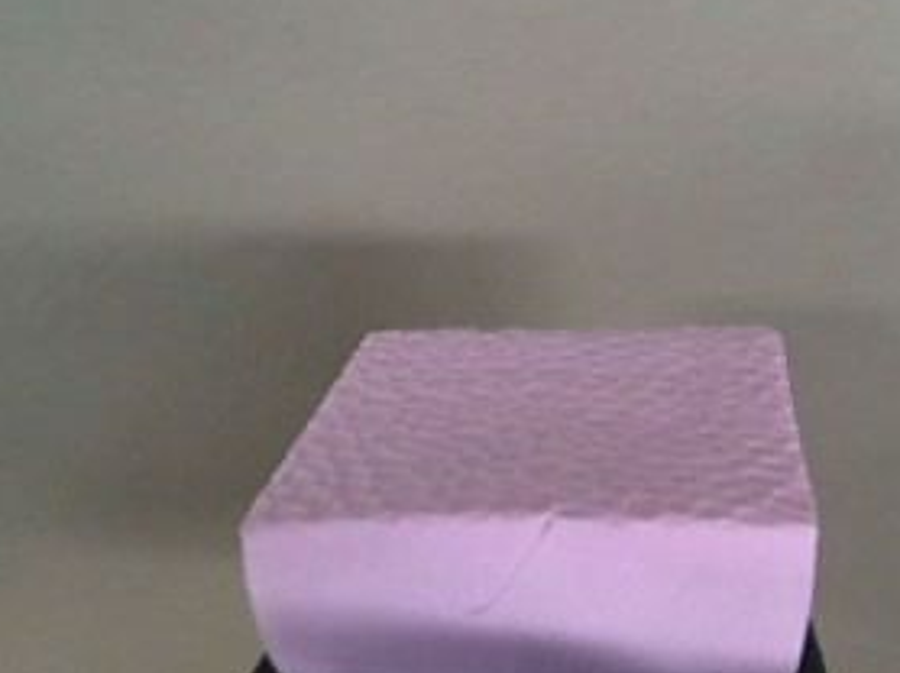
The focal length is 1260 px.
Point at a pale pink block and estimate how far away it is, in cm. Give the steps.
Location: (529, 548)
Opposite edges: (283, 666), (794, 666)
Size in the image = 794 - 283 = 511 px
Real size ≈ 5.4 cm
Depth = focal length × real size / size in the image = 1260 × 5.4 / 511 = 13.3 cm
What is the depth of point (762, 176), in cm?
26.7
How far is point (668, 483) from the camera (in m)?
0.13
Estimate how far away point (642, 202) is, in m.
0.27
